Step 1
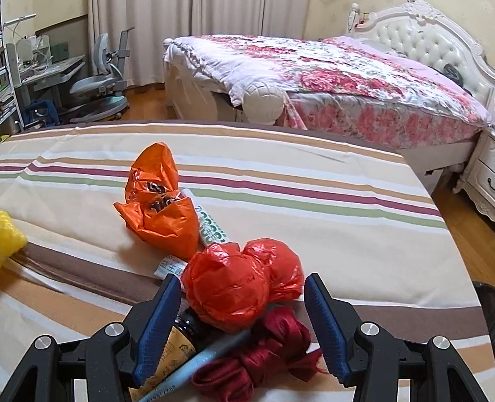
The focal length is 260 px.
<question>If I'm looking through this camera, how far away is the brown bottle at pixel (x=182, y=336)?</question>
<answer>Around 11.7 centimeters</answer>
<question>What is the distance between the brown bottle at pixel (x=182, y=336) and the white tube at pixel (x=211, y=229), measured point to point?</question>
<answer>Around 8.6 centimeters</answer>
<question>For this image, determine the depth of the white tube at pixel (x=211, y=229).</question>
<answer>Around 18.8 centimeters</answer>
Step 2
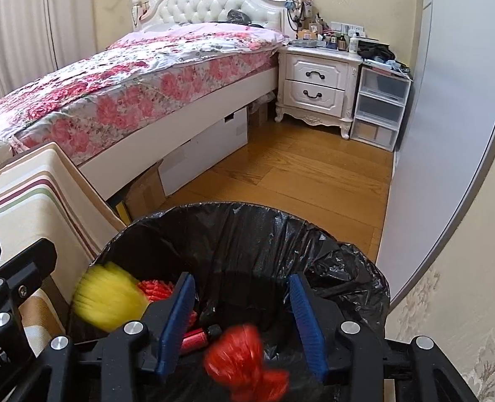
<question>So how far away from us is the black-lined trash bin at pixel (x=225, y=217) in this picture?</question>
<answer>Around 29.2 centimeters</answer>
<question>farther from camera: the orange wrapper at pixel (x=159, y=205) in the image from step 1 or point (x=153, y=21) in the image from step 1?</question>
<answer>Point (x=153, y=21) in the image from step 1</answer>
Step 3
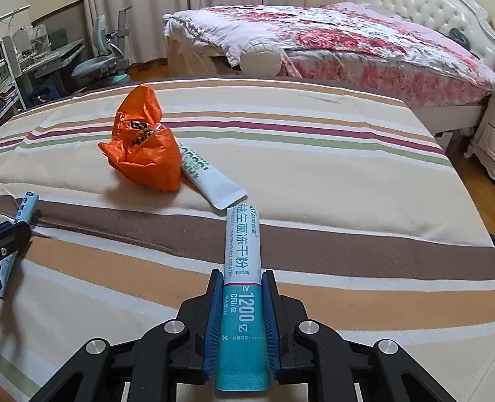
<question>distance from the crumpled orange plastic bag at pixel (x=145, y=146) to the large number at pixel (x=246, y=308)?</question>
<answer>Around 12.4 centimeters</answer>
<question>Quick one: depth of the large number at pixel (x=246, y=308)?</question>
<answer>Around 9.5 centimeters</answer>
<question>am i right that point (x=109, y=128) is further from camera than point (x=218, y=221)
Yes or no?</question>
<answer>Yes</answer>
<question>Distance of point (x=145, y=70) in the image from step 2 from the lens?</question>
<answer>Around 76.6 centimeters</answer>
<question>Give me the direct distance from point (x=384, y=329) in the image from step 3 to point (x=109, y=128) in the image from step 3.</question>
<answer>Around 30.7 centimeters</answer>
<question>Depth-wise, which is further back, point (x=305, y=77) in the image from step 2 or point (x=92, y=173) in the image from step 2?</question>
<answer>Point (x=305, y=77) in the image from step 2</answer>
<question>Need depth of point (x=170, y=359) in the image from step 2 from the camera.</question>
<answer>Around 6.4 centimeters</answer>
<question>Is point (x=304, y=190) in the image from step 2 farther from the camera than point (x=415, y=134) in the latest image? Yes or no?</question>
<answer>Yes</answer>
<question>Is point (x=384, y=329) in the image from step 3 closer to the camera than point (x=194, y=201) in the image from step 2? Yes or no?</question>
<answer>Yes</answer>
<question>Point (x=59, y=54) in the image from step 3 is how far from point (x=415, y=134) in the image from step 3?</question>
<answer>Around 220.6 centimeters</answer>
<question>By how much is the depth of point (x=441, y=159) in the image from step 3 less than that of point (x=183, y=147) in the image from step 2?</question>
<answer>91.3 centimeters</answer>
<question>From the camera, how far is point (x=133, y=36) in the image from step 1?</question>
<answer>Around 205.2 centimeters</answer>
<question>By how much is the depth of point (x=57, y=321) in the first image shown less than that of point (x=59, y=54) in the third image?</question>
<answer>119.9 centimeters</answer>
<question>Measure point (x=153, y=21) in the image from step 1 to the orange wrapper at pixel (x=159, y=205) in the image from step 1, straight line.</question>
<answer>Around 275.7 centimeters</answer>
